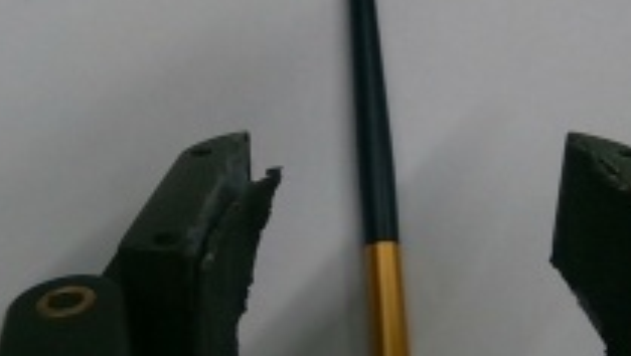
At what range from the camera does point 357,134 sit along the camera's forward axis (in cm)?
14.9

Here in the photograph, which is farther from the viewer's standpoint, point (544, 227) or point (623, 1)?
point (623, 1)

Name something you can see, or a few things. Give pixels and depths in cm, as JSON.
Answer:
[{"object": "thin brush", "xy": [375, 188], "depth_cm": 14.2}]

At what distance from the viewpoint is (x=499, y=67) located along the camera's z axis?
16.1 cm

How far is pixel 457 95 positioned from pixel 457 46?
0.014 m

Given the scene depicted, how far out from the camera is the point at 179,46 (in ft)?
0.517

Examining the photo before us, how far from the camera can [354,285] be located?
0.139 meters

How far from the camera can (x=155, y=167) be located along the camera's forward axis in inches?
5.75

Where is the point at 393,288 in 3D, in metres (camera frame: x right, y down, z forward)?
(0.016, 0.022, 0.133)

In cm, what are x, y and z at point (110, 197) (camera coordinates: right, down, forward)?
(-4.4, 0.4, 14.3)

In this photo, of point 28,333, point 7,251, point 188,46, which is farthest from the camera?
point 188,46

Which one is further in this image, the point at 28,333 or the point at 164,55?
the point at 164,55

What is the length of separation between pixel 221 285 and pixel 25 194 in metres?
0.081

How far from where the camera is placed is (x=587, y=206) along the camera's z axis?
89 mm

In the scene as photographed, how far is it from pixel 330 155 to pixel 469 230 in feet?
0.116

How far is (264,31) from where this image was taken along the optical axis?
161 mm

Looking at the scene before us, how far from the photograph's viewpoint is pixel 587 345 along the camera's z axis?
0.138 meters

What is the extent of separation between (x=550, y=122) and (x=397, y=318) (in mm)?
64
